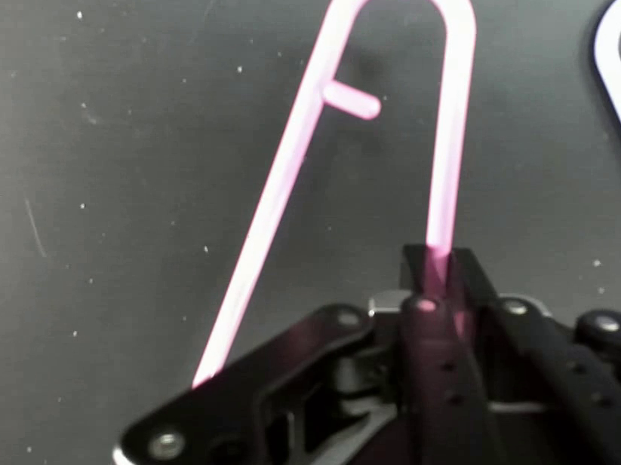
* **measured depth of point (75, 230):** 22.2cm.
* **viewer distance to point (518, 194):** 20.9cm.
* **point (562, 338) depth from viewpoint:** 10.8cm.
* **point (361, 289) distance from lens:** 22.8cm.
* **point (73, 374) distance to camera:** 24.9cm.
